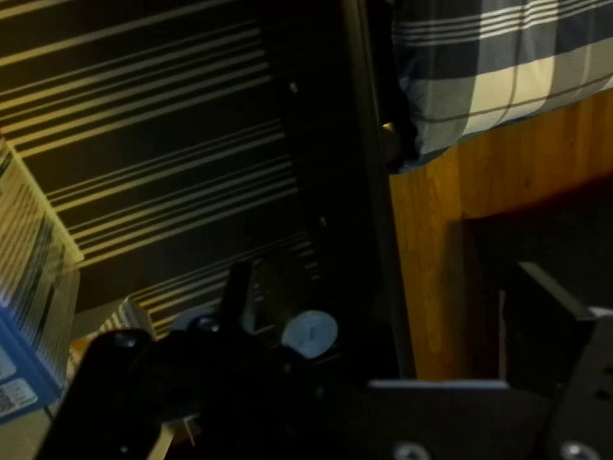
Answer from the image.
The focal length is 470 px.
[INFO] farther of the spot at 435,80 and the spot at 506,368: The spot at 506,368
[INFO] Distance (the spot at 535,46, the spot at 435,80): 18 centimetres
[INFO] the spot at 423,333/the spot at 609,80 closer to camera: The spot at 609,80
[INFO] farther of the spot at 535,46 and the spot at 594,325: The spot at 535,46
